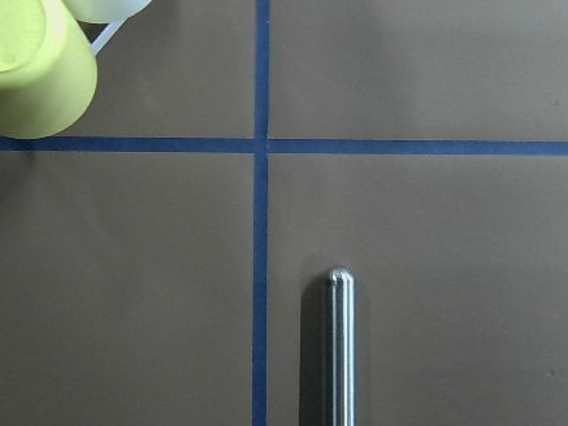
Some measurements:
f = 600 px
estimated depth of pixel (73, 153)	40.7 cm
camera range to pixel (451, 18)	41.5 cm
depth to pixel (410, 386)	41.9 cm
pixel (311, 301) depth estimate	41.6 cm
